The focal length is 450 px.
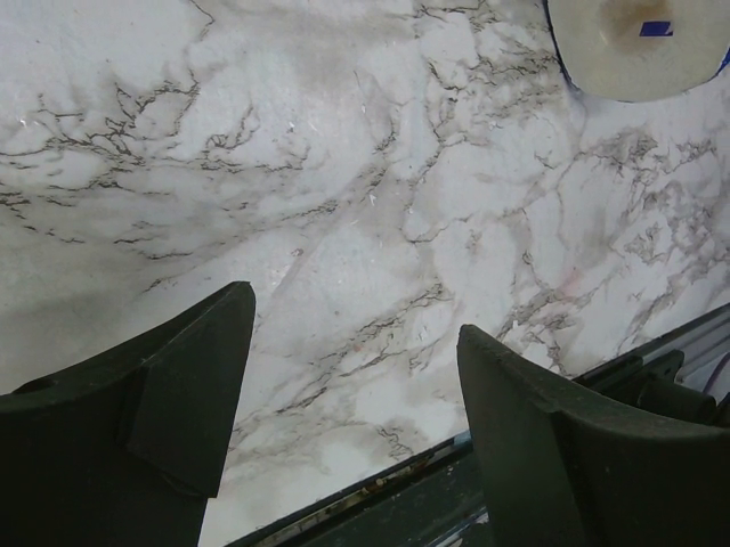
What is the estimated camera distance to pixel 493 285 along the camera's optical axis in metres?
0.315

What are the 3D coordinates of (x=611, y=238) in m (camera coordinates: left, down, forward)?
(-0.218, -0.036, 0.397)

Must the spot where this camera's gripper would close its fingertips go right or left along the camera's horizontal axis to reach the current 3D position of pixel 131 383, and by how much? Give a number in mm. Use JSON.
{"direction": "left", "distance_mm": 37}

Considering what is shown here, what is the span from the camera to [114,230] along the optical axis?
17.5 cm

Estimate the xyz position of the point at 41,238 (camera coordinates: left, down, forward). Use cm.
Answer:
(12.0, -1.5, 16.2)

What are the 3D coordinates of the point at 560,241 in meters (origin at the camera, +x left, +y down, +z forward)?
(-0.152, -0.030, 0.352)

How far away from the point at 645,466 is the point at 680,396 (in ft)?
1.642

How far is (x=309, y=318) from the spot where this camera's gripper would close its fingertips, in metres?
0.088

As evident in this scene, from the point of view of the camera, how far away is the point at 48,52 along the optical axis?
15.3 centimetres

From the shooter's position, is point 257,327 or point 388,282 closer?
point 257,327

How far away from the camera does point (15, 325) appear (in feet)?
0.533

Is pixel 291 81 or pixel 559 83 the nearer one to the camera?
pixel 291 81

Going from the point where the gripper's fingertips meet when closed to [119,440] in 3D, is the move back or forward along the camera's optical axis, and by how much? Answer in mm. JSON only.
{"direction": "back", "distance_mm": 78}

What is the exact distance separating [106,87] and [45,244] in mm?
62

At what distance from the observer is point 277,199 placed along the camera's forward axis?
0.211m

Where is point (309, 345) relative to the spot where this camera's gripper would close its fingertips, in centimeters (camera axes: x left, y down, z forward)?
(2.5, 1.7, 8.9)

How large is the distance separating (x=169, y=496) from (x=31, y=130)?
139 millimetres

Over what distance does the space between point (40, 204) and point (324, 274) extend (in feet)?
0.405

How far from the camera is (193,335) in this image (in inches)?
4.38

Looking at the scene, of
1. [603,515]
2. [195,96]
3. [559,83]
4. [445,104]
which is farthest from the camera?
[559,83]

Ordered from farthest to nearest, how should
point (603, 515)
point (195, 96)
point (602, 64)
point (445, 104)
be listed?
point (602, 64)
point (445, 104)
point (195, 96)
point (603, 515)

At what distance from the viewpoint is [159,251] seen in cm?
18.6

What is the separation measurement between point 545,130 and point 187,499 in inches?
12.32

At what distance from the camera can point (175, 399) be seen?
0.092 meters

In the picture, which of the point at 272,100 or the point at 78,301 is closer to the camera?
the point at 78,301

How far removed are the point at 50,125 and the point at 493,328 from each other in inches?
10.98

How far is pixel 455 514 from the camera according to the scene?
1.130 ft
